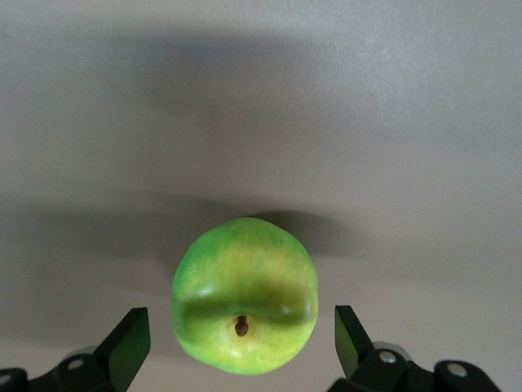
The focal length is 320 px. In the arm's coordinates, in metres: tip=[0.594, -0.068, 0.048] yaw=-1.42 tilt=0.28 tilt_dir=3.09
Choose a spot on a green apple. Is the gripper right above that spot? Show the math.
Green apple: pixel (245, 304)
Spot straight below the gripper: (242, 312)
Offset right in the image ≈ 0.003 m
Offset up in the image ≈ 0.016 m
Image right, in the arm's axes = (cos(yaw), sin(yaw)) = (cos(-1.42), sin(-1.42)) = (0.150, -0.989)
Image up, in the arm's axes = (-sin(yaw), cos(yaw)) = (0.989, 0.150)
Move = offset right × image right + offset up × image up = 0.003 × (0.150, -0.989) + 0.016 × (0.989, 0.150) = (0.016, -0.001) m
New position = tip + move = (0.594, -0.068) + (0.016, -0.001) = (0.610, -0.069) m
Length of the move = √(0.016² + (-0.001)²) = 0.016 m
Lined up (within 0.02 m)? 0.016 < 0.02, so yes
